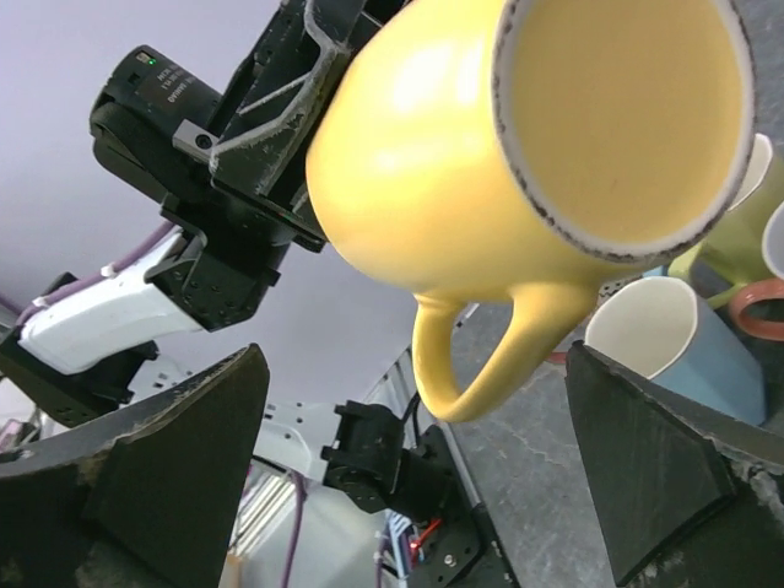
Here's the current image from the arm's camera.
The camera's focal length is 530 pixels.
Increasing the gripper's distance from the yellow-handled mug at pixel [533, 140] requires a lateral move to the left.
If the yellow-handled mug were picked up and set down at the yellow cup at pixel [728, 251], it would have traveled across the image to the right.
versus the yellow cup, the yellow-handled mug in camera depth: closer
